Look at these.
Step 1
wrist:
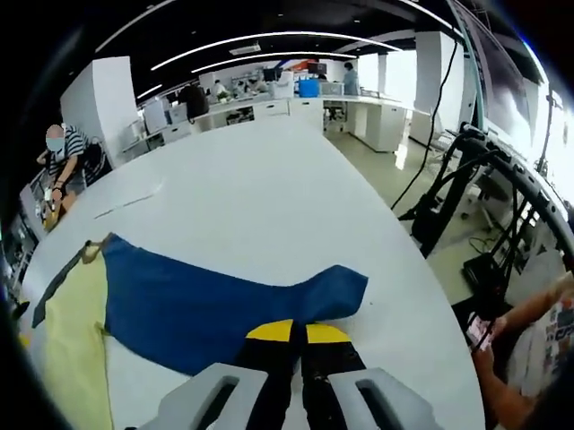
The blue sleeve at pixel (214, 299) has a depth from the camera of 154 mm.
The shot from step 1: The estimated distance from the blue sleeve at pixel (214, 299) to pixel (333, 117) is 4053 mm.
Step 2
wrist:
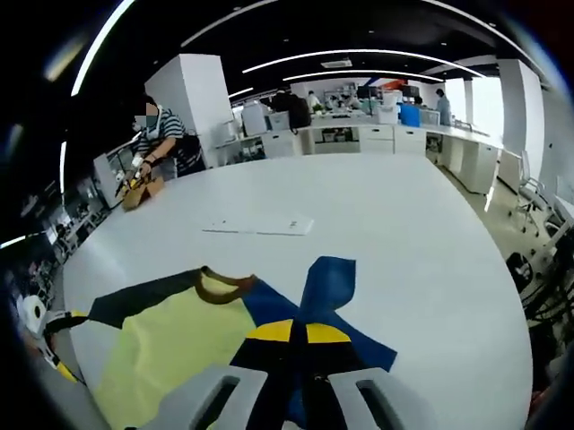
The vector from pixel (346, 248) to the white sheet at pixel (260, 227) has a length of 210 mm.
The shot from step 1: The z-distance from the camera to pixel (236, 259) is 191 mm.
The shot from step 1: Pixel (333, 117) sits 3310 mm from the camera.
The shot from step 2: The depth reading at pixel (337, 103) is 4868 mm.
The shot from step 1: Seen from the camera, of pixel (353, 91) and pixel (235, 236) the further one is pixel (353, 91).
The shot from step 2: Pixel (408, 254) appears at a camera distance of 284 mm.
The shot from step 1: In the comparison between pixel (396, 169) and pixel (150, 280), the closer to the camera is pixel (150, 280).
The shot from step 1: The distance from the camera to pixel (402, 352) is 116 mm.
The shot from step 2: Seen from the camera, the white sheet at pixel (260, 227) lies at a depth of 445 mm.
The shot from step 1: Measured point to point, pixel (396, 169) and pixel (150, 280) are 2500 mm apart.
